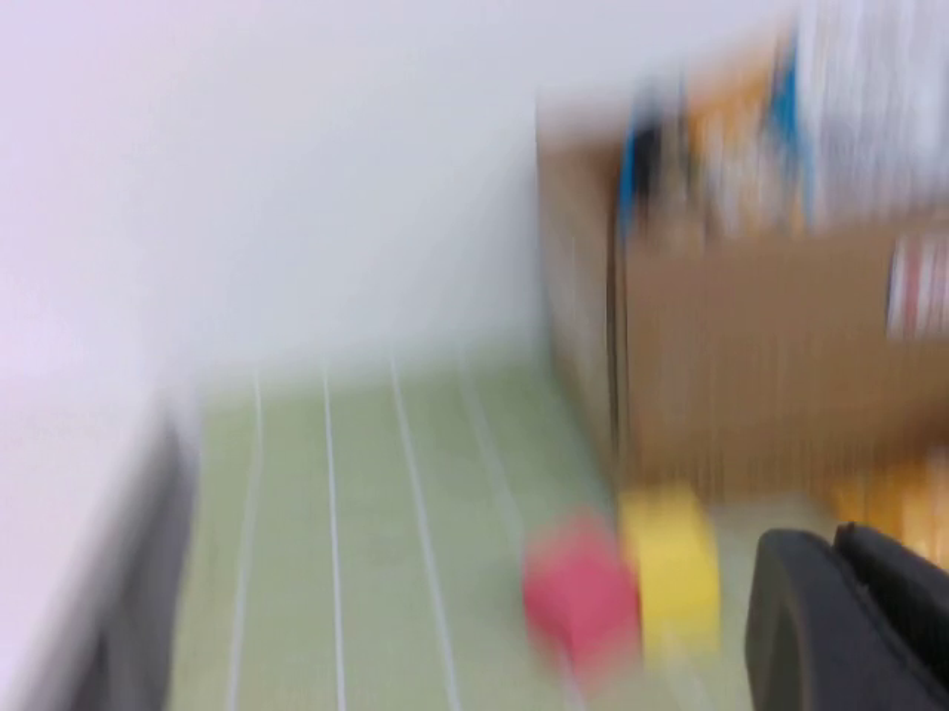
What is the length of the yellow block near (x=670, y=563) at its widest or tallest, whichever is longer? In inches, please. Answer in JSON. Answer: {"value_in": 3.4}
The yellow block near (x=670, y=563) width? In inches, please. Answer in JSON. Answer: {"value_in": 1.5}
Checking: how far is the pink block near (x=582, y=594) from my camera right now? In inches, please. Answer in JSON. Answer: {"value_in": 15.5}
